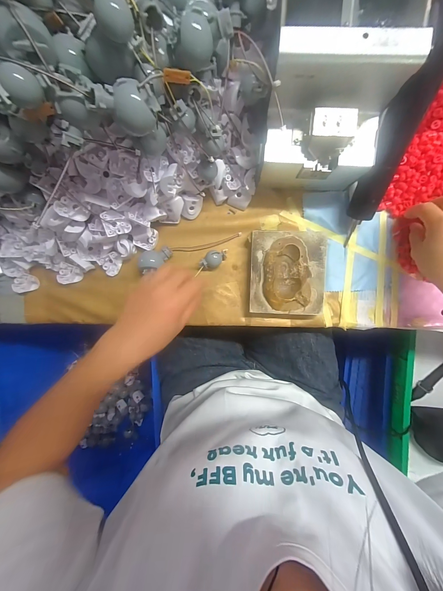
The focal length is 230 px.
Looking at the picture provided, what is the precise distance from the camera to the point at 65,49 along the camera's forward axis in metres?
0.19

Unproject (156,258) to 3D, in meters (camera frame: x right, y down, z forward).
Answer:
(-0.094, -0.053, 0.331)

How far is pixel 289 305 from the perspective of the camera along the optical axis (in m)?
0.32

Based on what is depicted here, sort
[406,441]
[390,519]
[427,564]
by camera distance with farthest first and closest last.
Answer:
[406,441]
[390,519]
[427,564]

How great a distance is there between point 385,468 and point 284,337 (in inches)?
7.92

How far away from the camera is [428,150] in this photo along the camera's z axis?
0.30 meters

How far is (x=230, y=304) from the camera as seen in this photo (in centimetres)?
35.3

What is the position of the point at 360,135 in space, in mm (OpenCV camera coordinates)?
(157, -181, 261)

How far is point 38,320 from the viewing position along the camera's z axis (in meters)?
0.37

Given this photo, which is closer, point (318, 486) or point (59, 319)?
point (318, 486)

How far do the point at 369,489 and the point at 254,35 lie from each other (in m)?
0.47

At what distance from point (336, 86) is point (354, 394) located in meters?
0.80

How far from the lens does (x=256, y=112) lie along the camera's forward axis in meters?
0.28

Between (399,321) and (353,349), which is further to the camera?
(353,349)

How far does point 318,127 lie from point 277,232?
0.12 m

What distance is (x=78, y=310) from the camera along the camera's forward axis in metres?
0.37

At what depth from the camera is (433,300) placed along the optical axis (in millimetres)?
329

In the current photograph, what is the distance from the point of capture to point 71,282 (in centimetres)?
36.1

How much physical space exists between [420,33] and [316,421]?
40.1 cm

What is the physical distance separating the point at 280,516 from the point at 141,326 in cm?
21.4

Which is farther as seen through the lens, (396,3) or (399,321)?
(399,321)

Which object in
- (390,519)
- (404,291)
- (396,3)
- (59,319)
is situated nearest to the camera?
(390,519)

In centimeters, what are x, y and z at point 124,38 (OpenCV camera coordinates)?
(-7.0, -18.5, 16.6)
